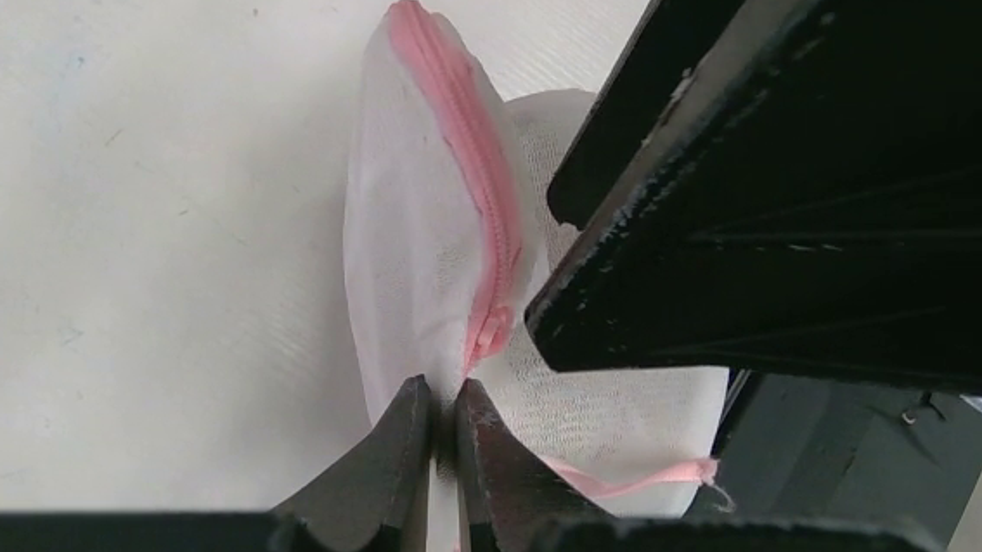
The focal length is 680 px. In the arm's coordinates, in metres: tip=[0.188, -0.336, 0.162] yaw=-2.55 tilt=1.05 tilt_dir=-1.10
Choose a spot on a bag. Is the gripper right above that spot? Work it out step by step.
Bag: pixel (449, 225)
Spot straight below the gripper: (377, 406)
Gap right in the picture ≈ -0.003 m
Gap up in the picture ≈ 0.031 m
Picture right, in the arm's axes = (cos(yaw), sin(yaw)) = (cos(-2.55), sin(-2.55)) = (-0.830, -0.558)
Picture up, in the arm's axes = (-sin(yaw), cos(yaw)) = (0.558, -0.830)
Move = gap right * picture right + gap up * picture up = -0.003 * (-0.830, -0.558) + 0.031 * (0.558, -0.830) = (0.020, -0.024) m
Goal = tip + move = (0.188, -0.336) + (0.020, -0.024) = (0.208, -0.360) m
Distance to move = sqrt(0.020^2 + (-0.024)^2) = 0.031 m
Lined up (within 0.02 m)? 0.031 >= 0.02, so no
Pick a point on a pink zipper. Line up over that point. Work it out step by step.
Pink zipper: pixel (440, 68)
Spot straight below the gripper: (377, 406)
Gap right in the picture ≈ -0.006 m (measured parallel to the ground, though from here the point appears right of the landing spot)
Gap up in the picture ≈ 0.059 m
Picture right, in the arm's axes = (cos(yaw), sin(yaw)) = (cos(-2.55), sin(-2.55)) = (-0.830, -0.558)
Picture up, in the arm's axes = (-sin(yaw), cos(yaw)) = (0.558, -0.830)
Move = gap right * picture right + gap up * picture up = -0.006 * (-0.830, -0.558) + 0.059 * (0.558, -0.830) = (0.038, -0.046) m
Goal = tip + move = (0.188, -0.336) + (0.038, -0.046) = (0.226, -0.382) m
Distance to move = sqrt(0.038^2 + (-0.046)^2) = 0.060 m
Lined up already (within 0.02 m)? 0.060 >= 0.02, so no
